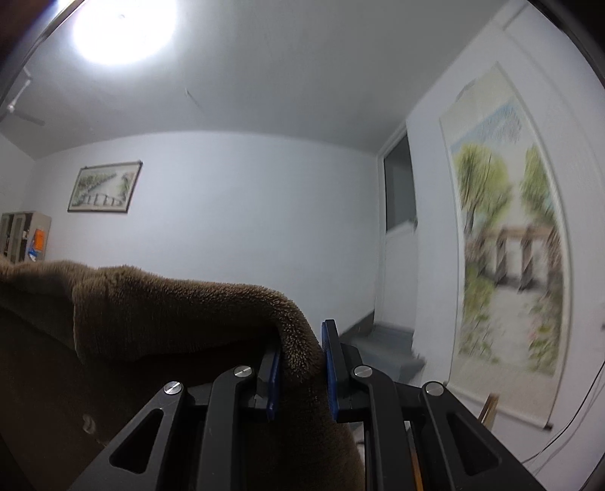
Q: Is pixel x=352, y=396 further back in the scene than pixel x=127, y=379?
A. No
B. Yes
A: A
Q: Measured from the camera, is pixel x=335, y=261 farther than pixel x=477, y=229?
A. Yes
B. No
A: A
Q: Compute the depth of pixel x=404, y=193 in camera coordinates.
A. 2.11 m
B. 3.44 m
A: A
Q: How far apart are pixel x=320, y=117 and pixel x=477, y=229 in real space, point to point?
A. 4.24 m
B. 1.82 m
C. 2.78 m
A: B
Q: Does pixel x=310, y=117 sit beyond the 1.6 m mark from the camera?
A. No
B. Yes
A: B
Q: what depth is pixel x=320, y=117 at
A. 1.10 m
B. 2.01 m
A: B
